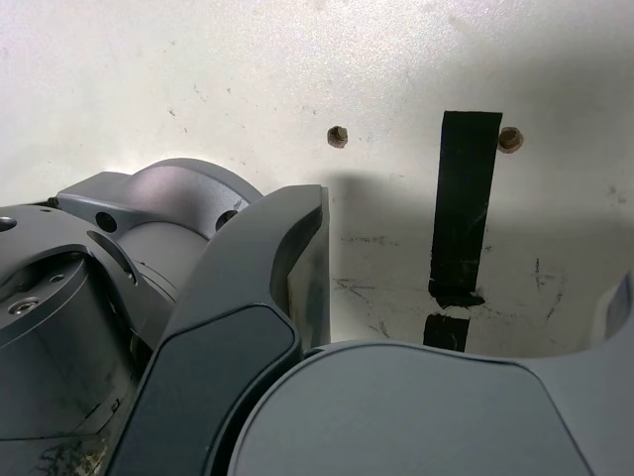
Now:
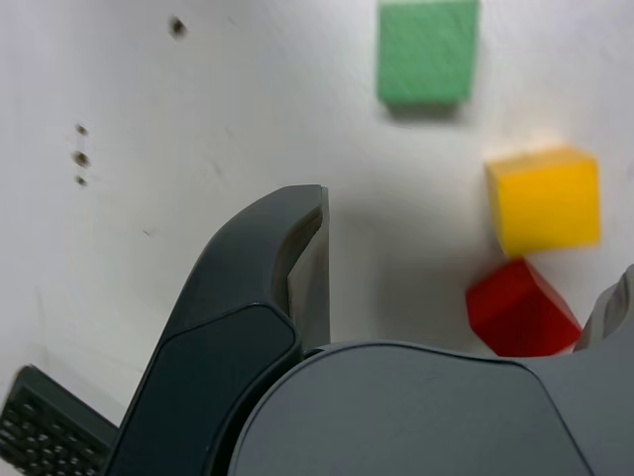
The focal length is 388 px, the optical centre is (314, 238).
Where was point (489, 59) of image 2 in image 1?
out of view
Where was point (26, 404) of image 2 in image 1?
out of view
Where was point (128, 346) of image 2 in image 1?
out of view
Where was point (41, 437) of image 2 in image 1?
out of view
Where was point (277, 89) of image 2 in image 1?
out of view
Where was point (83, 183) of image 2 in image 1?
out of view
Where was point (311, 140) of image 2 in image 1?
out of view
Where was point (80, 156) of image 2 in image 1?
out of view
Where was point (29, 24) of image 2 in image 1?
hidden
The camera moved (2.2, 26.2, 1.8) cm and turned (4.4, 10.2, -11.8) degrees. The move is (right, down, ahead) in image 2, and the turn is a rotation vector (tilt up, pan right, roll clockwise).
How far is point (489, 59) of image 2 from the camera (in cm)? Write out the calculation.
In image 1: out of view, so can't triangulate
Depth ≈ 18.8 cm
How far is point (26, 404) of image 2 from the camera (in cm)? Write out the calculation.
In image 1: out of view, so can't triangulate
Depth ≈ 36.9 cm
